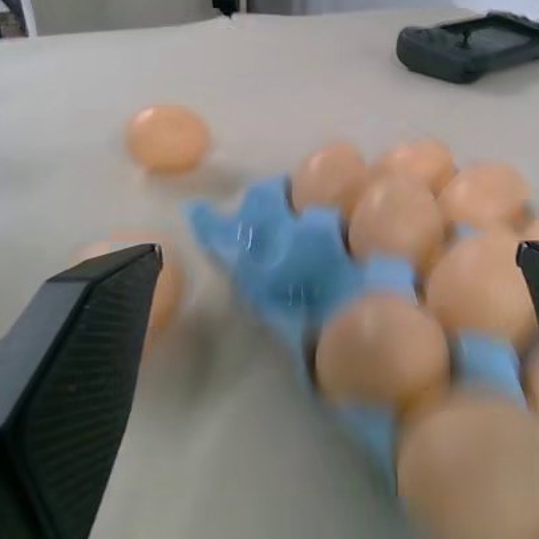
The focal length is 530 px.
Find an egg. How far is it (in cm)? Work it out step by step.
Pixel: (167, 137)
Opposite edges: (126, 139), (209, 139)
Apparent size = 209 − 126 = 83 px
Real size ≈ 5.0 cm
Depth = focal length × real size / apparent size = 530 × 5.0 / 83 = 31.9 cm
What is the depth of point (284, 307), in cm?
21.8
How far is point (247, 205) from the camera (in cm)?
26.1
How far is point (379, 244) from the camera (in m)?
0.219
